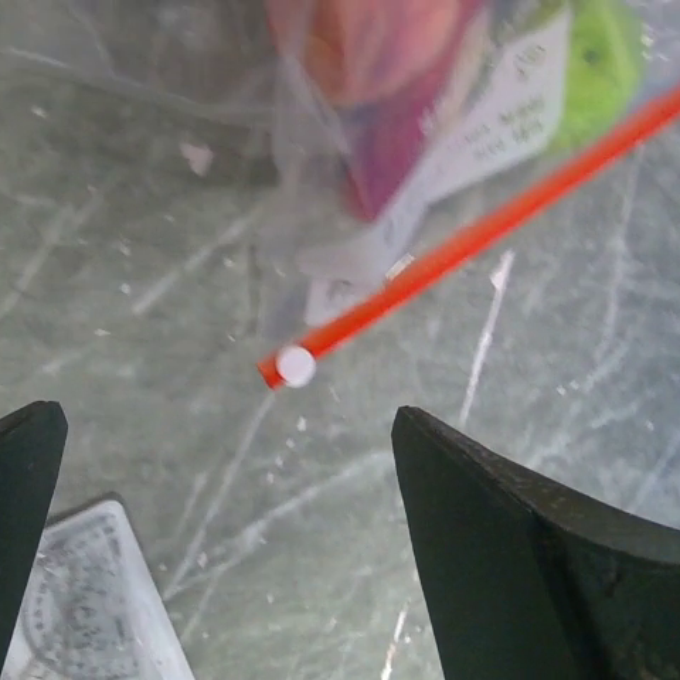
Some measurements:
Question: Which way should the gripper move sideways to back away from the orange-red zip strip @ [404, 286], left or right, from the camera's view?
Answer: Left

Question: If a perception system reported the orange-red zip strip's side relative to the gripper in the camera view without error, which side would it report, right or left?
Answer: Right

